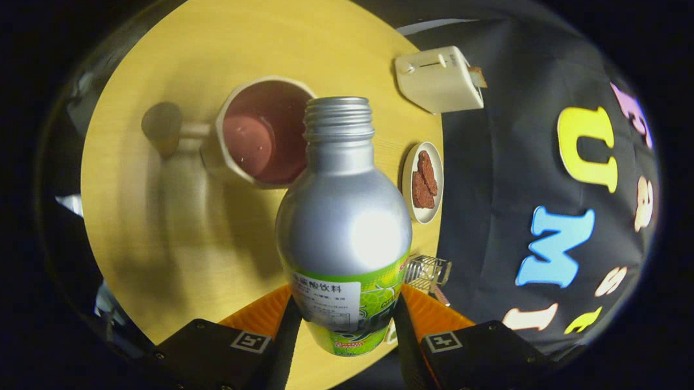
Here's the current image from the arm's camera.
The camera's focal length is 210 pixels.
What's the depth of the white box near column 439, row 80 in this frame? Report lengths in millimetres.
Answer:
359 mm
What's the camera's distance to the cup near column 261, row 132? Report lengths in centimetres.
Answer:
21.9 cm
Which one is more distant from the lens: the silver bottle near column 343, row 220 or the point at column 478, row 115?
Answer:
The point at column 478, row 115
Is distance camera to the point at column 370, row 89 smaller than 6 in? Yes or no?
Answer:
No
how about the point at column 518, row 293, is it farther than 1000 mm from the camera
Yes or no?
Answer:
No
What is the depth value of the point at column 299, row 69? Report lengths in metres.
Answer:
0.273 m
